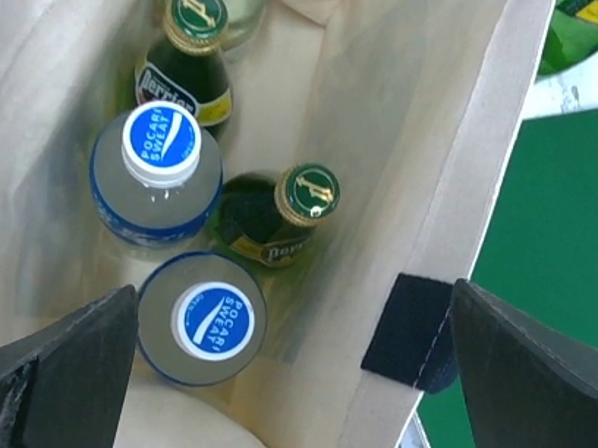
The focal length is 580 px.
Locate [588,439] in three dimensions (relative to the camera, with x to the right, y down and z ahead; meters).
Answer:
(0.040, 0.030, 0.079)

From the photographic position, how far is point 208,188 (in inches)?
10.38

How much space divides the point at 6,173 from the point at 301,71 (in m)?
0.296

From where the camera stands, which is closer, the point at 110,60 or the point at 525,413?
the point at 525,413

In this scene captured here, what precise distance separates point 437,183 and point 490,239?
0.258 m

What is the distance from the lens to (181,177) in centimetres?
22.7

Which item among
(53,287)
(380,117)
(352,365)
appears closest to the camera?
(352,365)

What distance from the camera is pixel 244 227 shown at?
309mm

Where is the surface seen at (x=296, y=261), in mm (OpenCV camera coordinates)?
(-1, 22, 340)

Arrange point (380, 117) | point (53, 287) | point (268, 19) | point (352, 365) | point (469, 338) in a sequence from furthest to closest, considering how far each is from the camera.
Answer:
point (268, 19) > point (380, 117) > point (53, 287) > point (352, 365) > point (469, 338)

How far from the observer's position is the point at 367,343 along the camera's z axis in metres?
0.206

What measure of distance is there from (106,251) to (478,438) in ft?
1.056

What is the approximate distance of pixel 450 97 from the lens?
24.9 cm

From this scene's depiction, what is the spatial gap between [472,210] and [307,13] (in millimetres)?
291

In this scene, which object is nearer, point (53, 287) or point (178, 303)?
point (178, 303)

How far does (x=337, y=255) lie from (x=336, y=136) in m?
0.132

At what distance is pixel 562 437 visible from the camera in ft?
0.285

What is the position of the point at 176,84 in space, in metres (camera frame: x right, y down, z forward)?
(-0.063, -0.072, 0.294)

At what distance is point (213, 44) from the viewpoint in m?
0.259

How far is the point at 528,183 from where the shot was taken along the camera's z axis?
0.491m

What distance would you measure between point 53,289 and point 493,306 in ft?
0.829

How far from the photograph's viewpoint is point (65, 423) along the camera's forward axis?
0.337 ft
